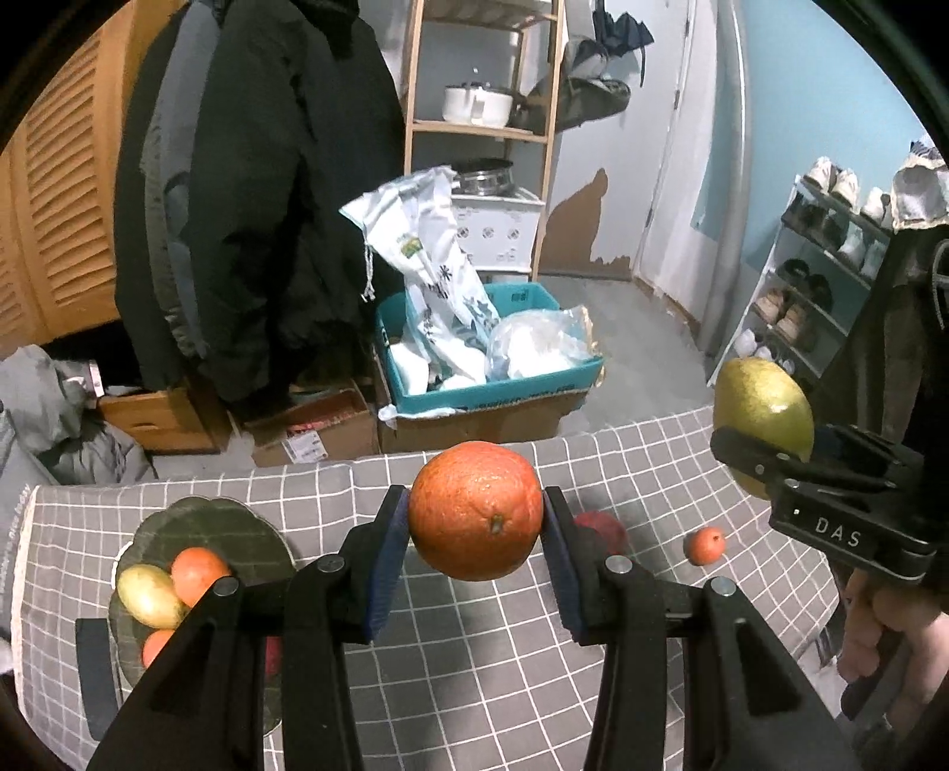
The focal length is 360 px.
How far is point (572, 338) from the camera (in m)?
0.601
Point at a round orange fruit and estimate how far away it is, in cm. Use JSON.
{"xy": [476, 510], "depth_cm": 9.6}
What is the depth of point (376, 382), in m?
0.695
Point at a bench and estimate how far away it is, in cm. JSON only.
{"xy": [475, 700], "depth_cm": 22.7}
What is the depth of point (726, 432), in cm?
15.2
